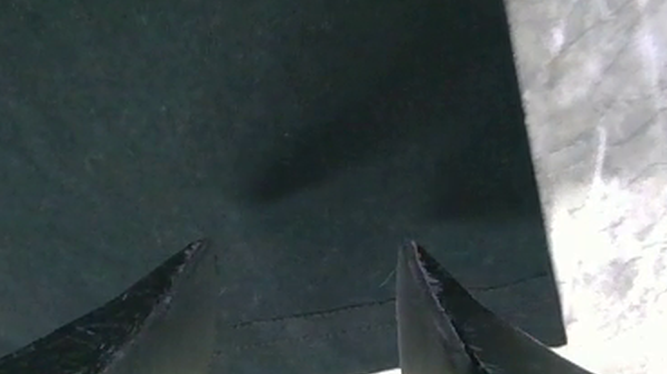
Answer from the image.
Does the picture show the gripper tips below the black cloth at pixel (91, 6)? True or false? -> True
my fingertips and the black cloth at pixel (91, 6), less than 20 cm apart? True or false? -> True
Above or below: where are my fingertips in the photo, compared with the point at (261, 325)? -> Above
